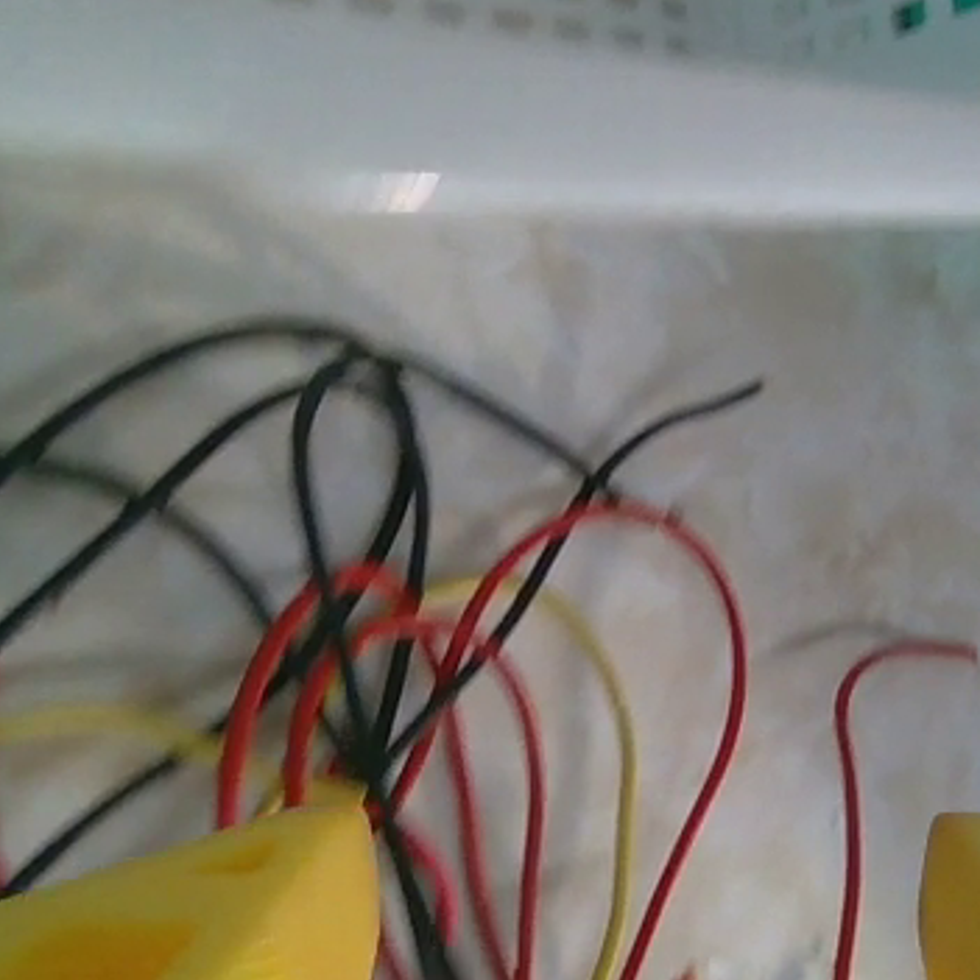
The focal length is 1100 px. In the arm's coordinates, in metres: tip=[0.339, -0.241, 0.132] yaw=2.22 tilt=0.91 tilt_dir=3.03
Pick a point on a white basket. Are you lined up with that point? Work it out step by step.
White basket: at (917, 1)
Where the gripper would land, going straight down: (189, 752)
Offset right in the image ≈ 0.121 m
Offset up in the image ≈ 0.153 m
Image right, in the arm's axes = (cos(yaw), sin(yaw)) = (cos(2.22), sin(2.22)) = (-0.605, 0.797)
Image up, in the arm's axes = (-sin(yaw), cos(yaw)) = (-0.797, -0.605)
Move = offset right · image right + offset up · image up = 0.121 · (-0.605, 0.797) + 0.153 · (-0.797, -0.605) = (-0.195, 0.004) m
New position = tip + move = (0.339, -0.241) + (-0.195, 0.004) = (0.144, -0.237) m
Distance to move = √((-0.195)² + 0.004²) = 0.195 m
Lined up (within 0.02 m)? 0.195 ≥ 0.02, so no
